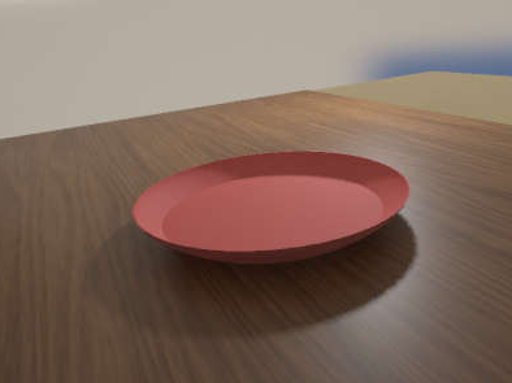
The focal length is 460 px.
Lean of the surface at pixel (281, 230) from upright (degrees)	90 degrees
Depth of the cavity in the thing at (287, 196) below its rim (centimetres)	2 centimetres
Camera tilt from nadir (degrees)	70 degrees
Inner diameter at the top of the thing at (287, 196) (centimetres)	24 centimetres
